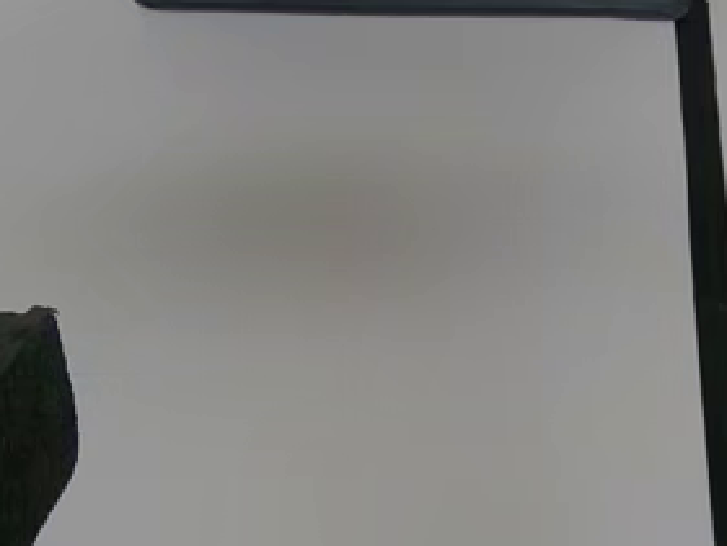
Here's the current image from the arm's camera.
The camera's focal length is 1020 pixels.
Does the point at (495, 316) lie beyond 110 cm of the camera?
no

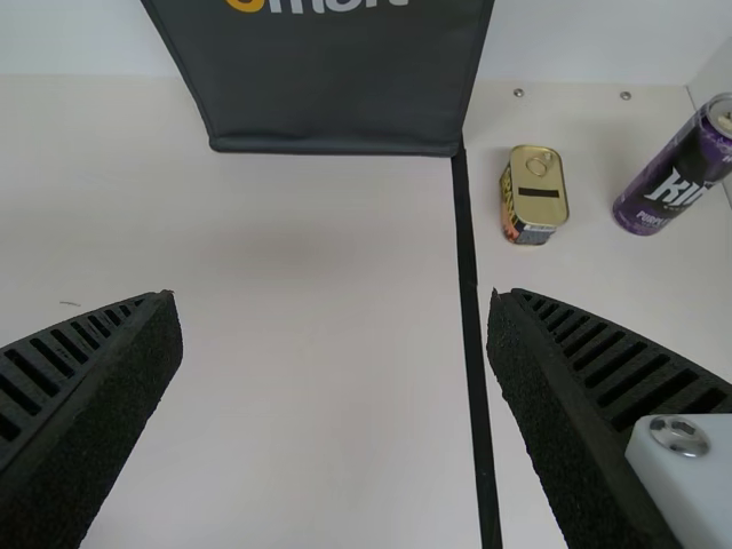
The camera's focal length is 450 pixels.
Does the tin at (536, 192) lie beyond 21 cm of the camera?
yes

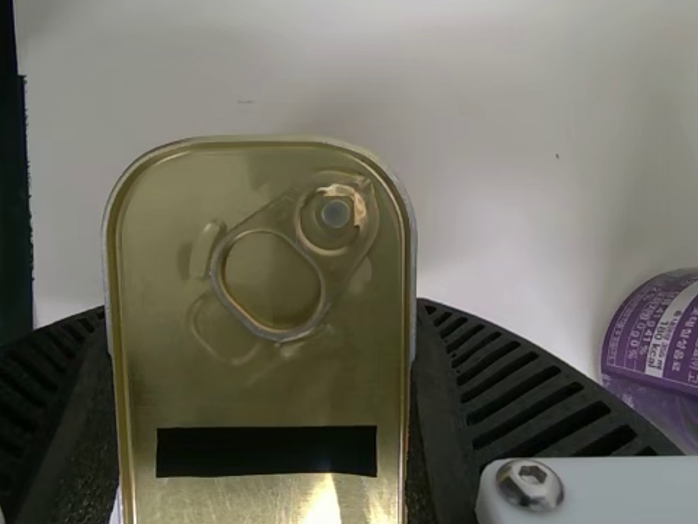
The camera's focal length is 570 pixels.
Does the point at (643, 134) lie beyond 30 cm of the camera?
no

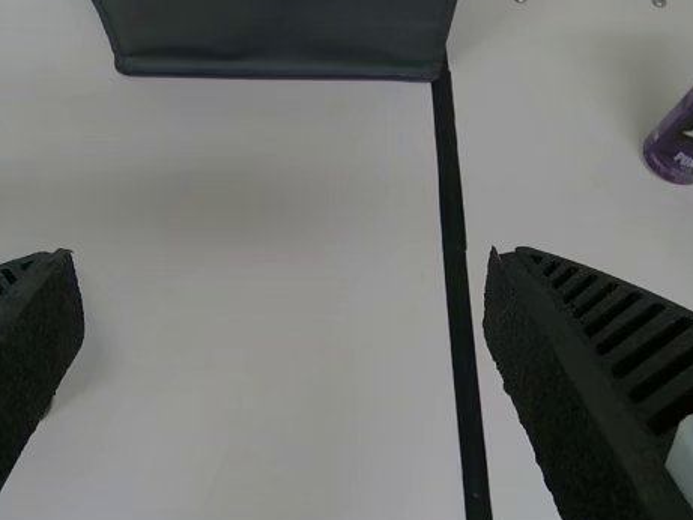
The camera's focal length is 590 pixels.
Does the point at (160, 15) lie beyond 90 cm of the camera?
no

